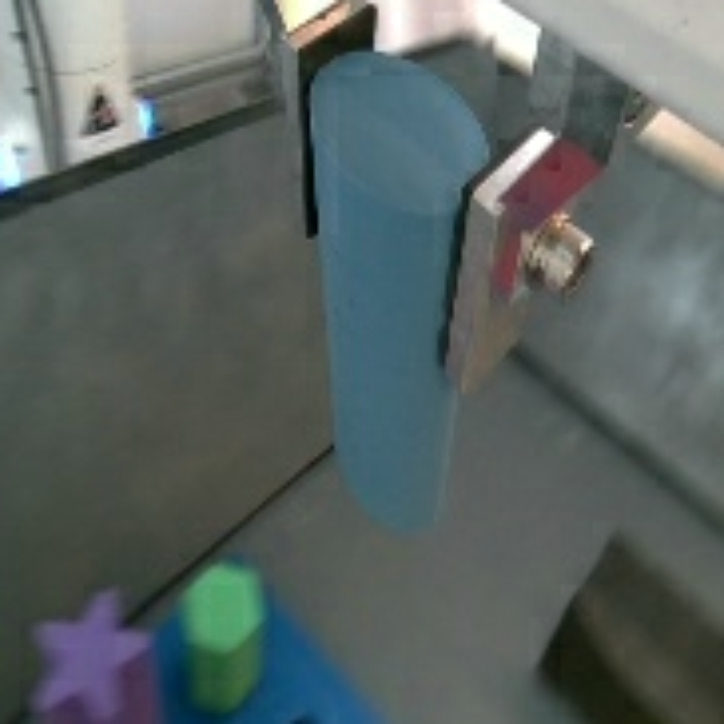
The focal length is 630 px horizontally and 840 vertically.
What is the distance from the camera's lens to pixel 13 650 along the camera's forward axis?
0.362 m

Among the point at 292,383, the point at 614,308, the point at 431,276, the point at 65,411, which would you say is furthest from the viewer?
the point at 614,308

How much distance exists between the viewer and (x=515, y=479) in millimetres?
547

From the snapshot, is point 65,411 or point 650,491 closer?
point 65,411

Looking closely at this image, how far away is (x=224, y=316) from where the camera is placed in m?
0.469

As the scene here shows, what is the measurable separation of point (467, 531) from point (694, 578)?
194 mm

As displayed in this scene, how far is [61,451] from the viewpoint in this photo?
389 mm

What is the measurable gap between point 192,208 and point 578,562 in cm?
36.8

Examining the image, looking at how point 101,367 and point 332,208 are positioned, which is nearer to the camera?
point 332,208

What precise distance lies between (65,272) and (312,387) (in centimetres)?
19.9

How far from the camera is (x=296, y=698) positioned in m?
0.350

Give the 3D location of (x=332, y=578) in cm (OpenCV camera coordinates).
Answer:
(-2.2, 12.1, 45.8)

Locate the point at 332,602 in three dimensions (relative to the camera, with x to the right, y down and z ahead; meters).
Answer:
(-0.022, 0.131, 0.447)

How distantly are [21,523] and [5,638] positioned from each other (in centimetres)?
5.1

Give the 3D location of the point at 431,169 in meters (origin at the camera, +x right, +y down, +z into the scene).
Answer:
(0.013, -0.027, 0.118)

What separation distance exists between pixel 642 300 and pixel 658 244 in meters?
0.045

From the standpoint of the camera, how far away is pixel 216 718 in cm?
33.7

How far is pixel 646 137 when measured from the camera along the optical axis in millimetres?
643

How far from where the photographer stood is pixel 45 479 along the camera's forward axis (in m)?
0.381

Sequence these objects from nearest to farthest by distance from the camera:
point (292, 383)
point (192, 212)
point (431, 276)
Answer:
1. point (431, 276)
2. point (192, 212)
3. point (292, 383)

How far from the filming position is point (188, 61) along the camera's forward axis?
99.8cm

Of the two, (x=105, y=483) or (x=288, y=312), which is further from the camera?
(x=288, y=312)

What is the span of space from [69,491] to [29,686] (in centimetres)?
9.0
